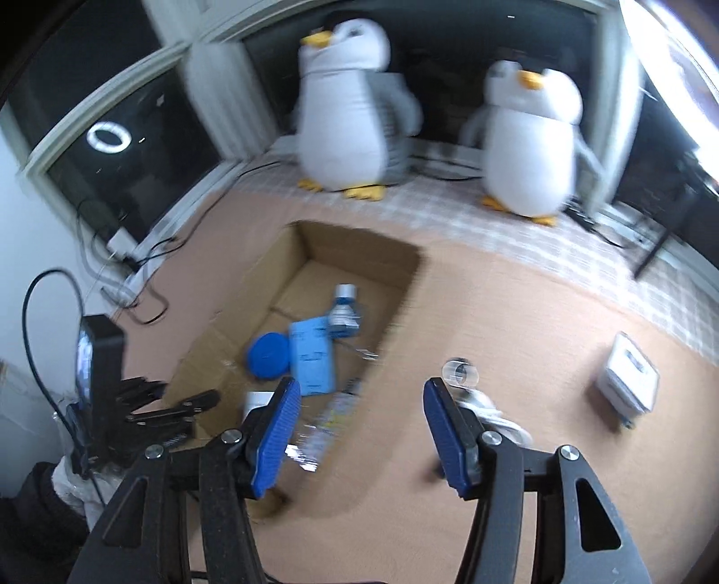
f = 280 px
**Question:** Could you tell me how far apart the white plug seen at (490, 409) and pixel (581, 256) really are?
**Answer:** 23.8 cm.

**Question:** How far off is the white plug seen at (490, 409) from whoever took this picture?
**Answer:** 20.2 cm.

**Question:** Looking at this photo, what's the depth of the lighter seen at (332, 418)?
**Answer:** 22.0 cm.

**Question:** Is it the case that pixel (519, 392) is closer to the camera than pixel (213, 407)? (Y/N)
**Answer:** Y.

